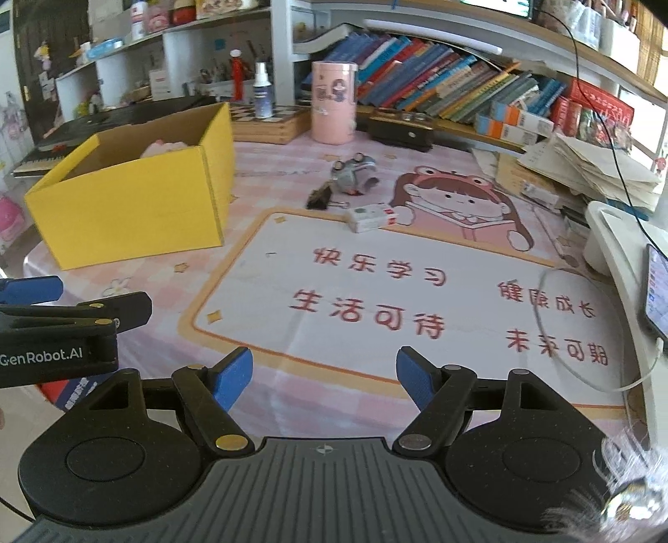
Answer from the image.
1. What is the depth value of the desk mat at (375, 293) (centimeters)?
I'd estimate 28.1 cm.
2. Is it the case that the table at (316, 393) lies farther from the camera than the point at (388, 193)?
no
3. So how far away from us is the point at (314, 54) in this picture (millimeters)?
Roughly 621 mm from the viewpoint.
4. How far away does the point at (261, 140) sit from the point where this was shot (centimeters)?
Close to 56.3 cm.
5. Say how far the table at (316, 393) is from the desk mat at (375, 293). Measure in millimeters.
approx 110 mm
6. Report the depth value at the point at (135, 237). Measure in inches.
Close to 11.7 in.
